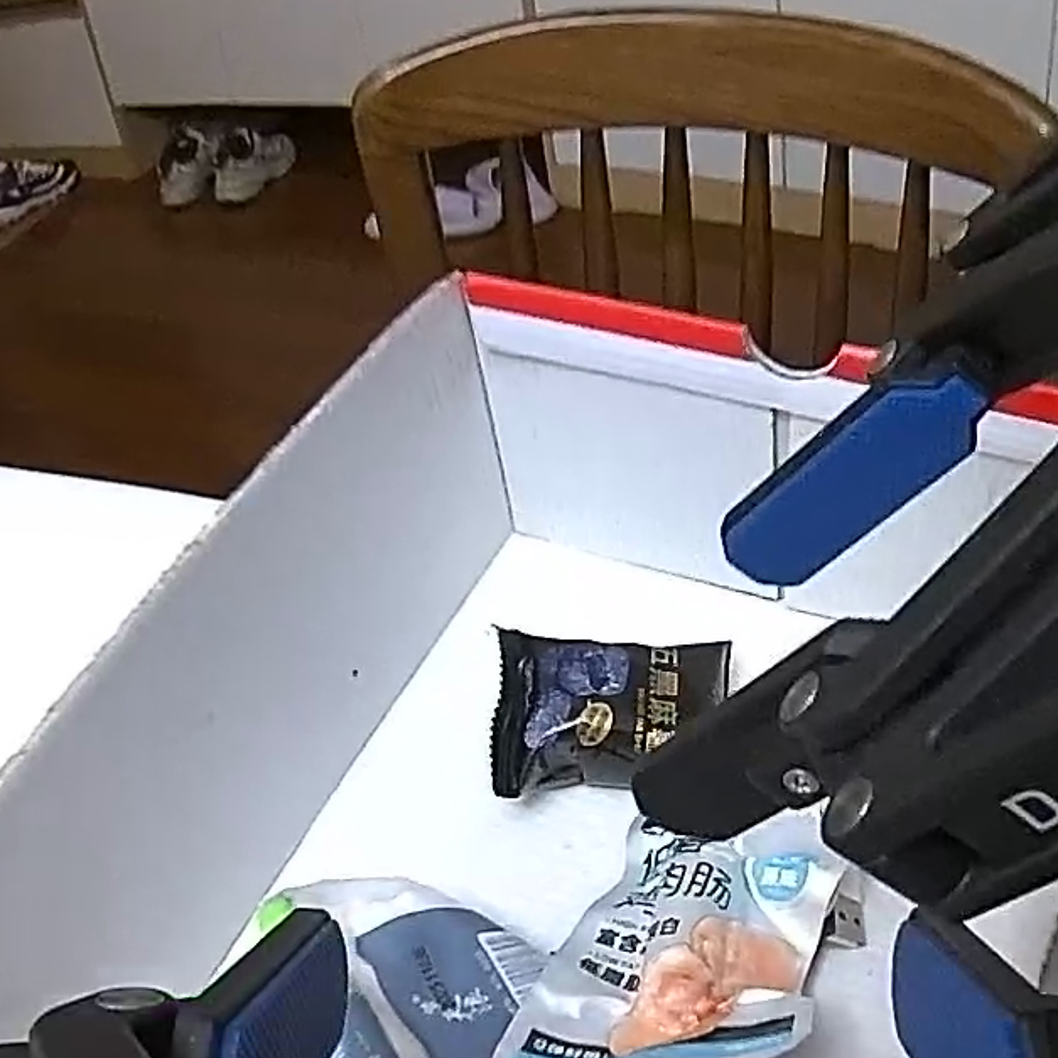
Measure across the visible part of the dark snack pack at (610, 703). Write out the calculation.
Physical span: about 4.2 cm
Edges: (605, 786), (614, 641)
Apparent span = sqrt((614 - 605)^2 + (786 - 641)^2) = 145 px
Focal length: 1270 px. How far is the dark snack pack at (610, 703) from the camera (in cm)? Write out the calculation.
Depth = focal length * physical span / apparent span = 1270 * 4.2 / 145 = 36.8 cm
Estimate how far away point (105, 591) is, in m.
0.457
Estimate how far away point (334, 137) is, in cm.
235.4
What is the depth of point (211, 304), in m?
2.076
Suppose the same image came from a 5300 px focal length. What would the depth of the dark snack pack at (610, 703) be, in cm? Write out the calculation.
Depth = focal length * physical span / apparent span = 5300 * 4.2 / 145 = 153.5 cm
